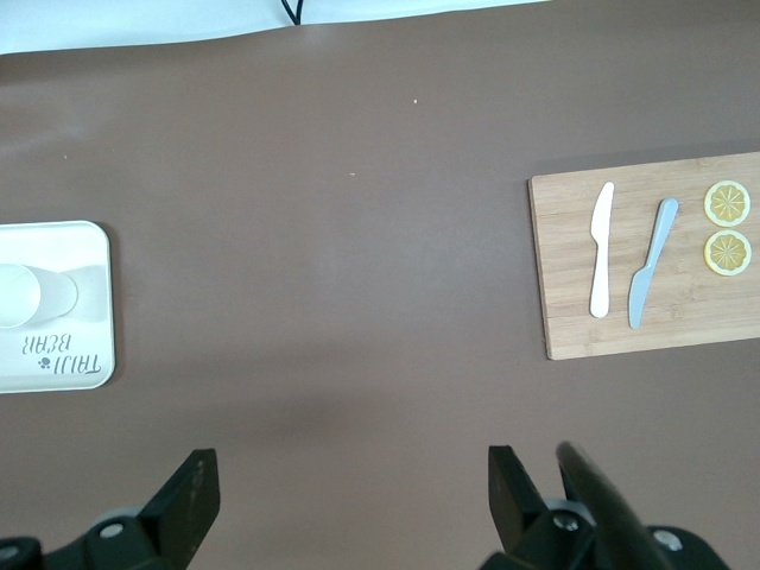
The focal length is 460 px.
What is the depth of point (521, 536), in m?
0.11
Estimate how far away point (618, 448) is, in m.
0.60
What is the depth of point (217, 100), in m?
0.60
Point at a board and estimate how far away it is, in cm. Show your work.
Location: (695, 305)
Edge pixels: (643, 163), (663, 346)
Span in pixels = sqrt((663 - 643)**2 + (346 - 163)**2) = 184 px
Physical span ~ 23.8 cm
Depth = focal length * physical span / span in pixels = 460 * 23.8 / 184 = 59.5 cm
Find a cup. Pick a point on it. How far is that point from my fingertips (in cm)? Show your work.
Where the fingertips would meet: pixel (352, 454), depth ~ 16.4 cm
Cup: pixel (36, 293), depth ~ 52.0 cm
Ahead = object depth - fingertip depth = 52.0 - 16.4 = 35.6 cm
Right of the fingertips ~ -38.5 cm
Down from the fingertips ~ -5.2 cm
Total distance = sqrt(ahead**2 + right**2 + down**2) = sqrt(35.6**2 + (-38.5)**2 + (-5.2)**2) = 52.7 cm
